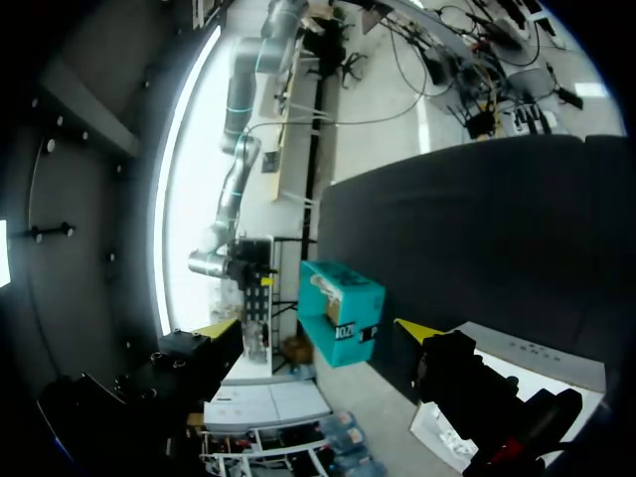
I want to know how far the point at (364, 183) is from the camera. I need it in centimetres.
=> 77.3 centimetres.
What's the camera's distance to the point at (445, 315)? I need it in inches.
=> 16.3 inches.
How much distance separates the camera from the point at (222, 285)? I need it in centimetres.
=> 285.8 centimetres.
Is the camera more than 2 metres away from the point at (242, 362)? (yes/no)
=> Yes.
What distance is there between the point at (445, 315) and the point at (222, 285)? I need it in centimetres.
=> 304.0 centimetres.
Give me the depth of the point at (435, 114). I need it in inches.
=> 46.0 inches.
